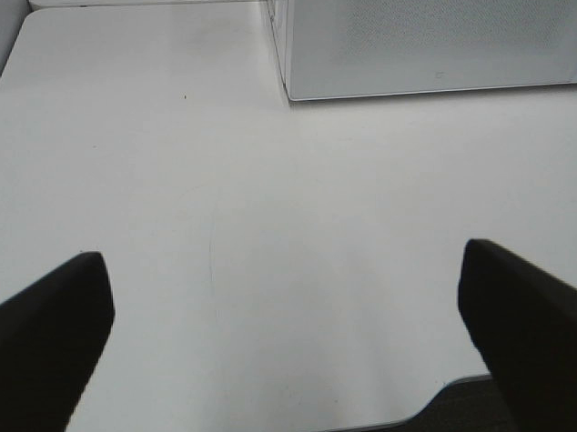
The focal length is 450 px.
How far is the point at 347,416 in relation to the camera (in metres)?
0.33

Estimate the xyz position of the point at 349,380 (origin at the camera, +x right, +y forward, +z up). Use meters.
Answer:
(0.045, 0.343, -0.123)

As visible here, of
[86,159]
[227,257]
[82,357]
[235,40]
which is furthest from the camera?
[235,40]

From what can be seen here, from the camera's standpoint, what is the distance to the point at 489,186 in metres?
0.47

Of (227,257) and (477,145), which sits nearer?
(227,257)

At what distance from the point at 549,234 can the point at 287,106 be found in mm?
309

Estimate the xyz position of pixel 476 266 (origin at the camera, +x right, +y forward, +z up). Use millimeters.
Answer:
(47, 115, -13)

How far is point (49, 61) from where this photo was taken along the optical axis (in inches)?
23.07

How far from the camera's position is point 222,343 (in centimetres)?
35.8

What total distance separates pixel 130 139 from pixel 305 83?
0.20m

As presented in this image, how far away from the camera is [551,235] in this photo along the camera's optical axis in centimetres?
42.9

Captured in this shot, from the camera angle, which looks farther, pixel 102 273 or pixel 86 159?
pixel 86 159

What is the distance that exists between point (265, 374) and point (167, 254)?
140 mm

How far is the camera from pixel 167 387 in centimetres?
33.7

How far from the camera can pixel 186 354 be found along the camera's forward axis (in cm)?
35.2

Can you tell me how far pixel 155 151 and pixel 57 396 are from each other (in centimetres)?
41.7

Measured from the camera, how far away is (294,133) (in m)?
0.51

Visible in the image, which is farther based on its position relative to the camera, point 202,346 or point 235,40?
point 235,40

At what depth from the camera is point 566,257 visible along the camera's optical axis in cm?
41.4

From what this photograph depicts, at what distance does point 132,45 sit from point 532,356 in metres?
0.64

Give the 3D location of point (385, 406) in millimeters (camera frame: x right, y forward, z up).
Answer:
(70, 333, -137)

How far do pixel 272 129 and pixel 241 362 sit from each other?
268 millimetres

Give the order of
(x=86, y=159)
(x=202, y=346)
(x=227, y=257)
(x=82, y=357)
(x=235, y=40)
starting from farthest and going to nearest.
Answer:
(x=235, y=40), (x=86, y=159), (x=227, y=257), (x=202, y=346), (x=82, y=357)
